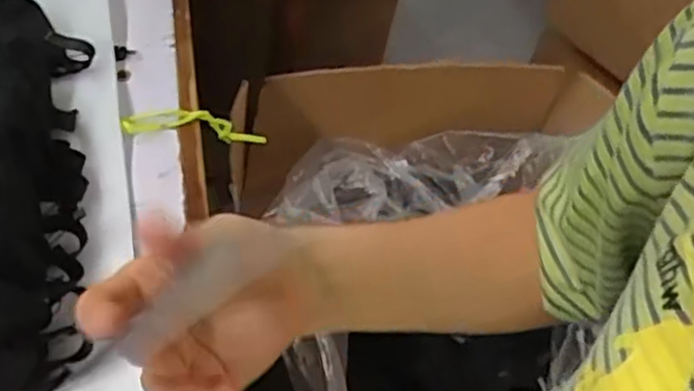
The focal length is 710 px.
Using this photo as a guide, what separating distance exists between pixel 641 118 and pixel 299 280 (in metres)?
0.157

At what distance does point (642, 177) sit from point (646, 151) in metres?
0.012

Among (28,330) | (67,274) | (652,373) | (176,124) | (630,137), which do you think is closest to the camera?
(652,373)

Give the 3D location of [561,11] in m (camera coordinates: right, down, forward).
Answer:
(0.490, -0.431, 1.820)

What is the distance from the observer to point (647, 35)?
193.6cm

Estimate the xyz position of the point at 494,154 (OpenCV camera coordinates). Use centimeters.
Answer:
(21.2, -6.1, 113.1)

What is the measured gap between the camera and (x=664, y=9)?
1921mm

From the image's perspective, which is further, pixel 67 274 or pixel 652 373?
pixel 67 274

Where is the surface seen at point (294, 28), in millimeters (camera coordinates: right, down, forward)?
(-114, -342, 1479)

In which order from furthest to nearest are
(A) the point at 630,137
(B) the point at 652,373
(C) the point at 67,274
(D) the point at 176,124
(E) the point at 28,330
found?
1. (D) the point at 176,124
2. (C) the point at 67,274
3. (E) the point at 28,330
4. (A) the point at 630,137
5. (B) the point at 652,373

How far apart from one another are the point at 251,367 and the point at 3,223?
0.648 feet

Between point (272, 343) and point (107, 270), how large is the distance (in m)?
0.220

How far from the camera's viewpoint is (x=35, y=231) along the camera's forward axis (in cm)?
44.7

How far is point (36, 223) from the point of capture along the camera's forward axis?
1.506 ft

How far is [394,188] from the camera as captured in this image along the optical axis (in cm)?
112.1

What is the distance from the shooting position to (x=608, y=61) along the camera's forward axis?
6.241ft

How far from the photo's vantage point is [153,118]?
0.625m

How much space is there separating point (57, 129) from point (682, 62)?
0.448 meters

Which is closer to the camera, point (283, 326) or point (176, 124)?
point (283, 326)

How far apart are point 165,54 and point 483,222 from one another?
1.376 feet

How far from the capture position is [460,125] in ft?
3.732

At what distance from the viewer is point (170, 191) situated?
22.61 inches
